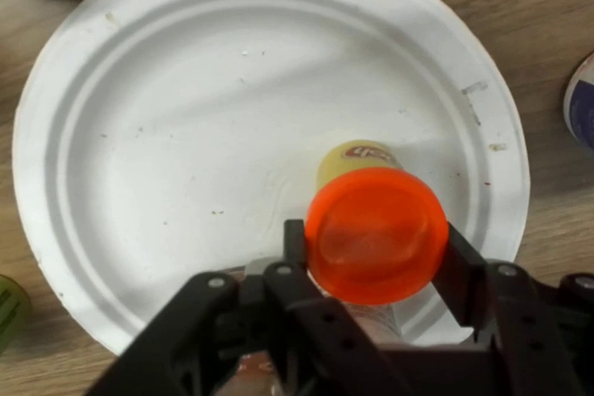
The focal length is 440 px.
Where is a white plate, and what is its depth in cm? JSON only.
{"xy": [215, 70], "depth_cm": 18.1}
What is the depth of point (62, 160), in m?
0.186
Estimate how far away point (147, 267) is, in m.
0.227
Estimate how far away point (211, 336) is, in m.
0.106
